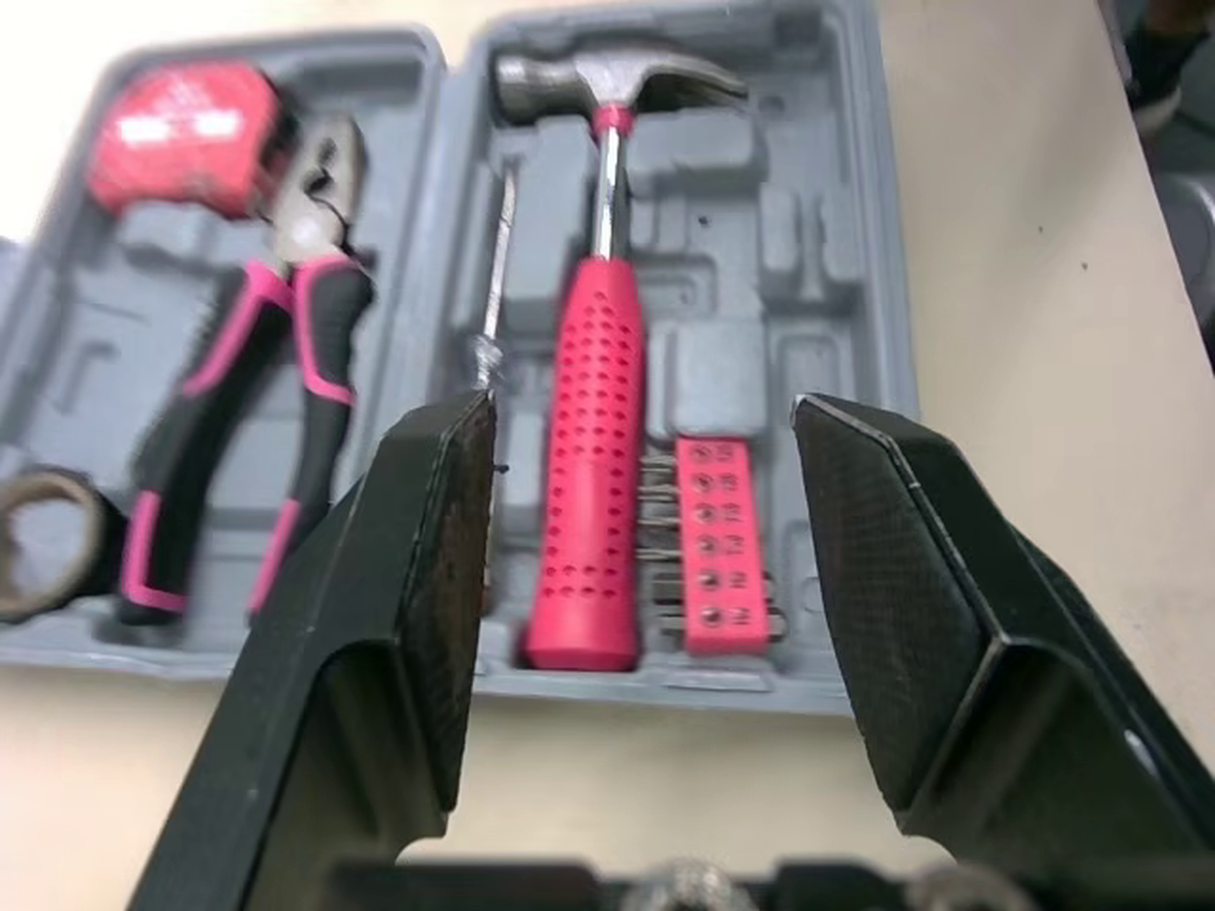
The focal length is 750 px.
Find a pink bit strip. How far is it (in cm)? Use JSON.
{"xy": [716, 539], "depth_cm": 15.8}
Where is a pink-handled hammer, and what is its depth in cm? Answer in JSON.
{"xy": [593, 409], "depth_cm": 17.3}
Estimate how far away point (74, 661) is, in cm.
18.0
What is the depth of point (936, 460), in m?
0.071
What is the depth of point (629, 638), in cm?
15.6
